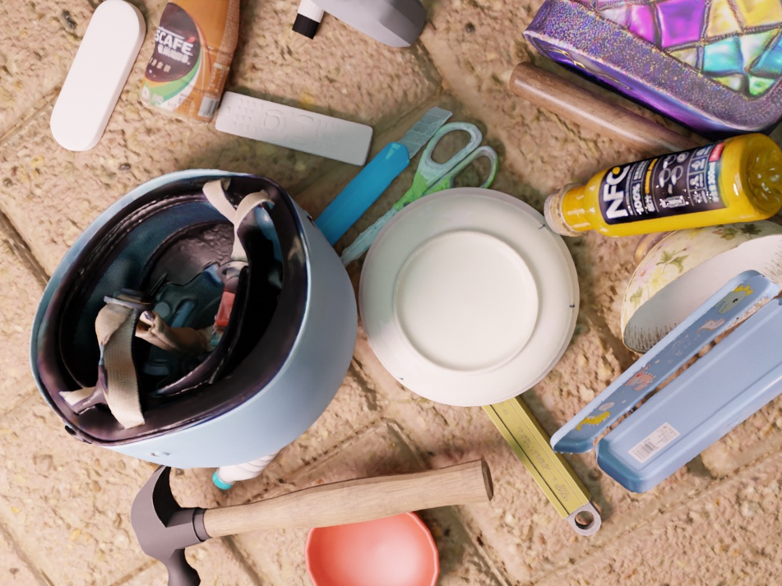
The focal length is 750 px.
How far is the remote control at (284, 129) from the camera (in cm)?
62.7
